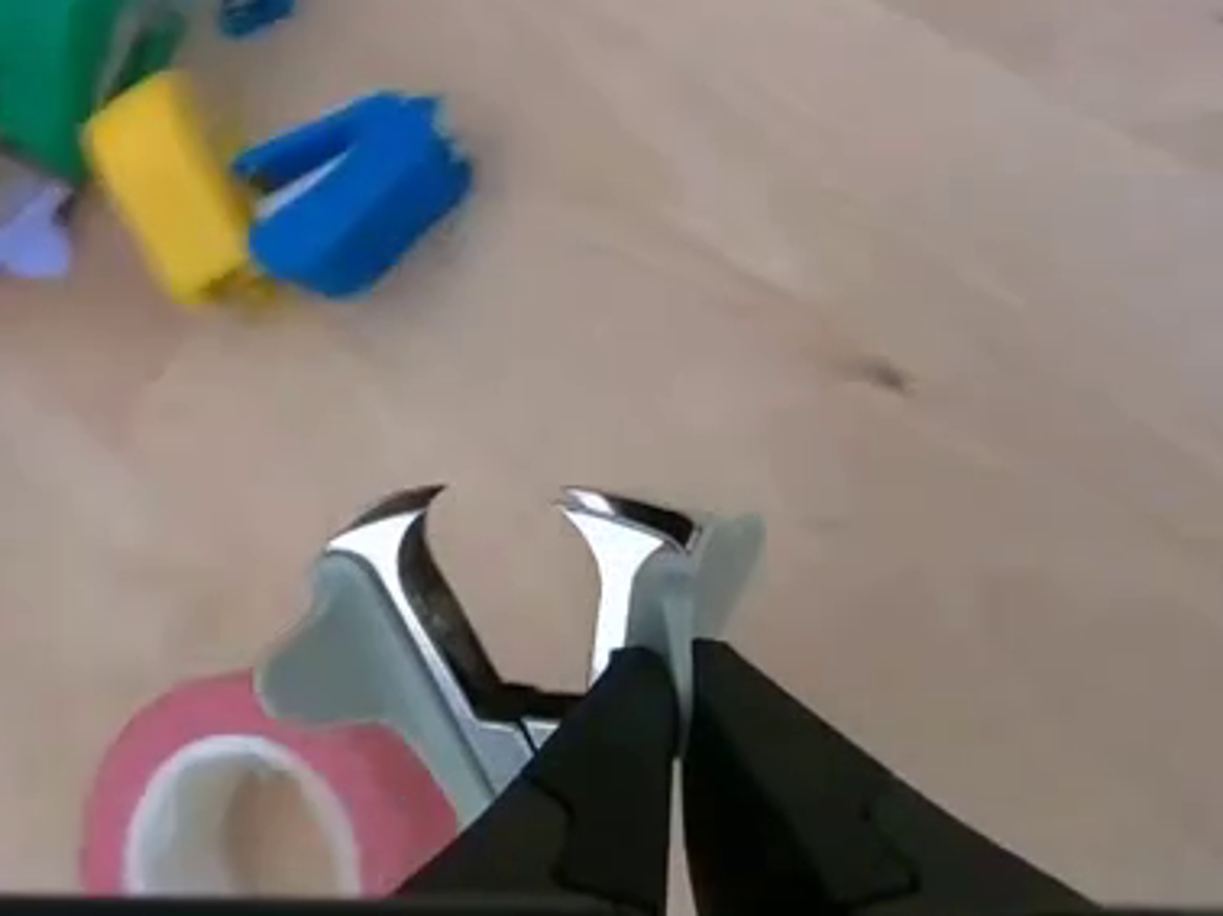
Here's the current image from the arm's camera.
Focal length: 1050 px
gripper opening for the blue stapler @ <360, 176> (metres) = 0.03
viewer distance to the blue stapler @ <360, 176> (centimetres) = 17
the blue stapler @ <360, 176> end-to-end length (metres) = 0.04
